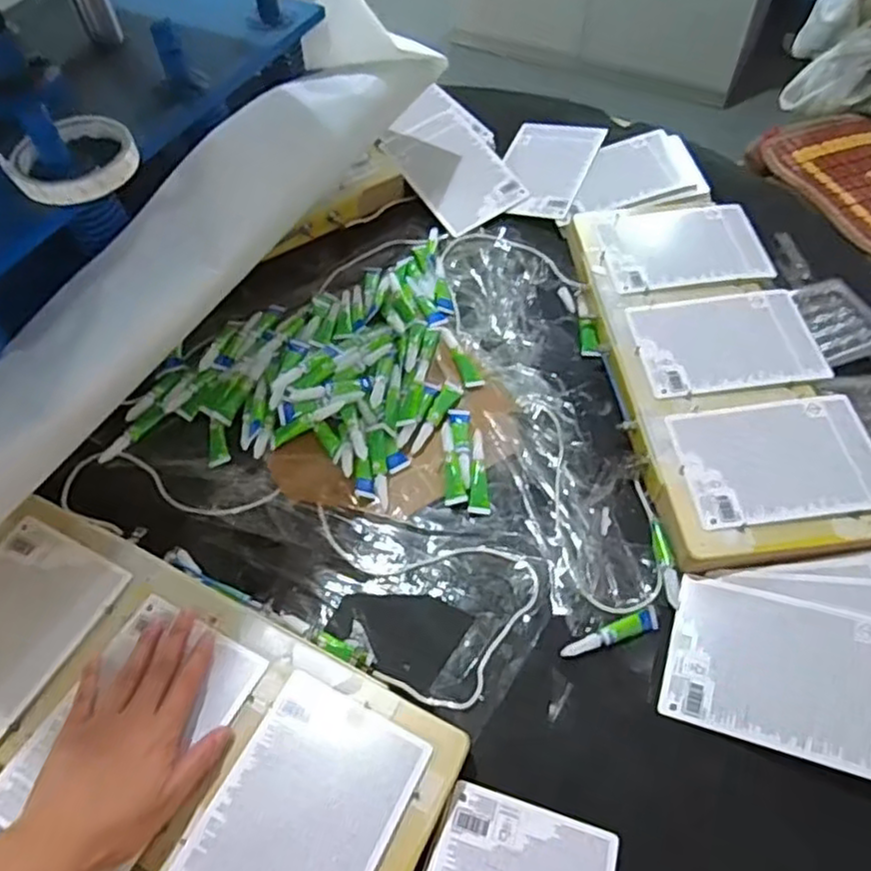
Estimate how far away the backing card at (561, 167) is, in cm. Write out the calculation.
Edge pixels: (503, 158), (594, 158)
Physical span: about 11.4 cm
Span in the image = 594 - 503 = 91 px
Focal length: about 690 px
Depth = focal length * physical span / span in the image = 690 * 11.4 / 91 = 86.4 cm
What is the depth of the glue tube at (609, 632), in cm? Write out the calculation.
Edge pixels: (560, 651), (657, 616)
Physical span: about 8.2 cm
Span in the image = sqrt((657 - 560)^2 + (651 - 616)^2) = 103 px
Depth = focal length * physical span / span in the image = 690 * 8.2 / 103 = 54.9 cm
